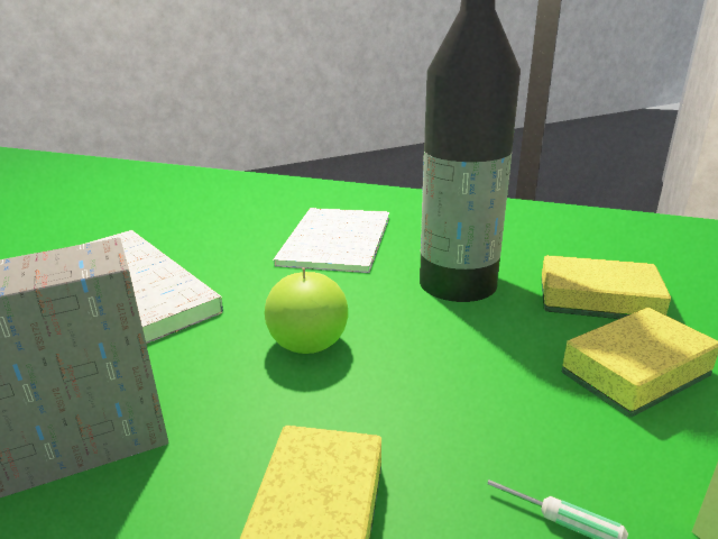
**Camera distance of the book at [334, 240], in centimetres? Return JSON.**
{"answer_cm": 73.8}

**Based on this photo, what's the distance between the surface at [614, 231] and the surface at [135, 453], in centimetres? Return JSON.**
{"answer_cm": 65.0}

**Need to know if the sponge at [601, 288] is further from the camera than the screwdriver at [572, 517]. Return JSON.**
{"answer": true}

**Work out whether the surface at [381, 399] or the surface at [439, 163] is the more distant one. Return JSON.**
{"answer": "surface at [439, 163]"}

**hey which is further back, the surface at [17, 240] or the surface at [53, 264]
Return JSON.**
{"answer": "surface at [17, 240]"}

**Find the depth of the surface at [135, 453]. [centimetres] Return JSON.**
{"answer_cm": 41.8}

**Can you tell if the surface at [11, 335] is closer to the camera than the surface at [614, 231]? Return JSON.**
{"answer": true}

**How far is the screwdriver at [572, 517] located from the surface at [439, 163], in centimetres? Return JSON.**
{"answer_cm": 33.2}

